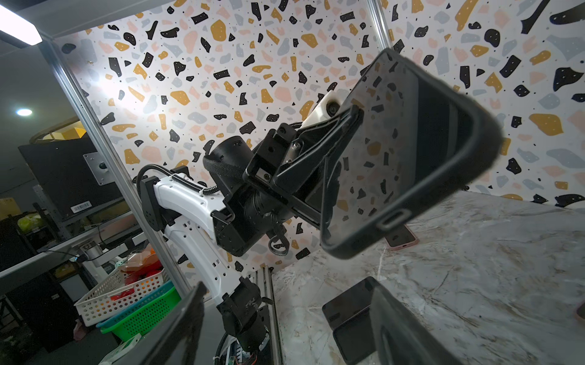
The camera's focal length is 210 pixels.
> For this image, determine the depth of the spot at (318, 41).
76.5 cm
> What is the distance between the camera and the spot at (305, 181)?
18.7 cm
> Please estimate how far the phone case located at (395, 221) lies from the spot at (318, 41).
85.8 cm
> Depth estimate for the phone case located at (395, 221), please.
7.0 cm
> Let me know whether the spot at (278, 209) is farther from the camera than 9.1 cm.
yep
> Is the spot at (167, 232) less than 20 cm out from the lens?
nope
